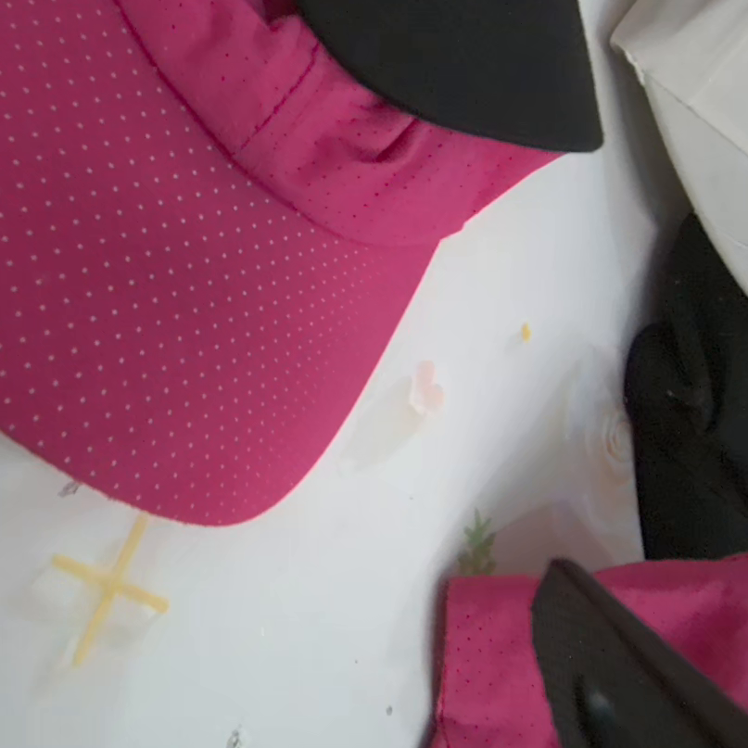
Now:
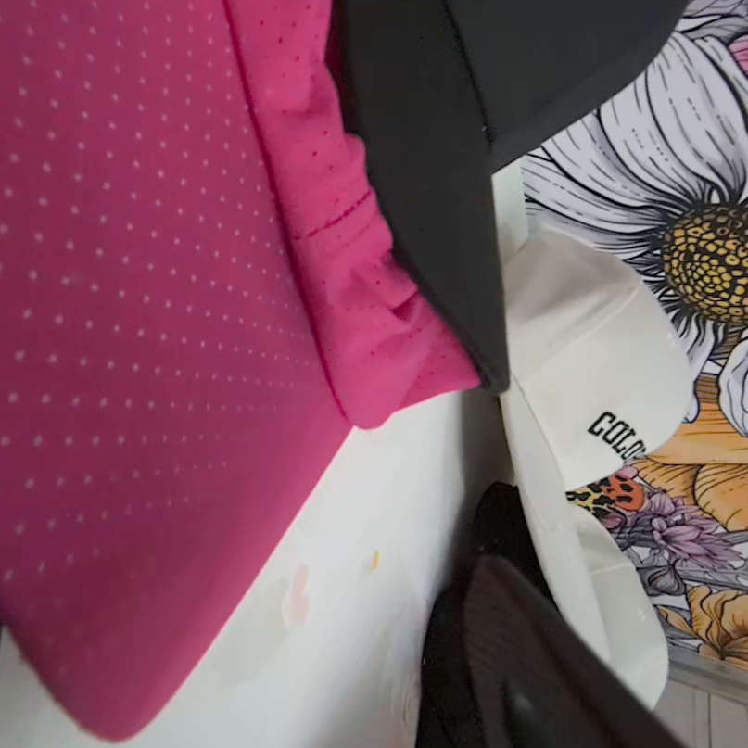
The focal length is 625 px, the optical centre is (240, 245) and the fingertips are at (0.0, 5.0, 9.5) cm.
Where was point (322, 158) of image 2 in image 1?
[231, 78]
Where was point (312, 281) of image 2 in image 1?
[263, 178]
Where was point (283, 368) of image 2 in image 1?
[277, 248]
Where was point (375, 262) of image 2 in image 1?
[354, 115]
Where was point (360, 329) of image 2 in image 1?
[333, 191]
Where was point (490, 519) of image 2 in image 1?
[686, 250]
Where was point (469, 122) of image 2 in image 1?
out of view
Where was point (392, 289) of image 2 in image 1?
[377, 133]
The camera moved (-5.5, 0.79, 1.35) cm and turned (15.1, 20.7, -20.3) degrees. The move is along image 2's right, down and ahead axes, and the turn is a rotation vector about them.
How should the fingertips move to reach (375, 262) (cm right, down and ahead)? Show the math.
In image 1: (354, 115)
Lens distortion: small
Corrected for the turn = (354, 115) rotated by (-15.1, -20.7, 20.3) degrees = (137, 287)
Parallax in x = 137 − 375 = -238 px
Pixels from centre = 137 − 240 = -103 px
Depth = (focal length × move right − pixels from centre × move ahead) / parallax = (625 × (-5.5) − (-103) × 1.35) / (-238) = (-3437.5 − (-139.05)) / (-238) = -3298.45 / (-238) = 13.9 cm
Right of the camera = (x − centre x) × depth / focal length = (375 − 240) × 13.9 / 625 = 3.0 cm
Down from the camera = (y − centre y) × depth / focal length = (262 − 245) × 13.9 / 625 = 0.4 cm
From the fingertips = (right, down, depth) − fingertips = (3.0, 0.4, 13.9) − (0.0, 5.0, 9.5) = (3.0, -4.6, 4.4) cm
Would the fingertips close on that exact spot? no
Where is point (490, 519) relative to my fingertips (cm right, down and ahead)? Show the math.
In image 1: (686, 250)
Lens distortion: small
Corrected for the turn = (686, 250) rotated by (-15.1, -20.7, 20.3) degrees = (372, 507)
Parallax in x = 372 − 490 = -118 px
Pixels from centre = 372 − 240 = 132 px
Depth = (focal length × move right − pixels from centre × move ahead) / parallax = (625 × (-5.5) − 132 × 1.35) / (-118) = (-3437.5 − 178.2) / (-118) = -3615.7 / (-118) = 30.6 cm
Right of the camera ≈ 12.3 cm
Down from the camera ≈ 12.7 cm
From the fingertips = (right, down, depth) − fingertips = (12.3, 12.7, 30.6) − (0.0, 5.0, 9.5) = (12.3, 7.7, 21.1) cm
Would the fingertips close on that exact spot? no
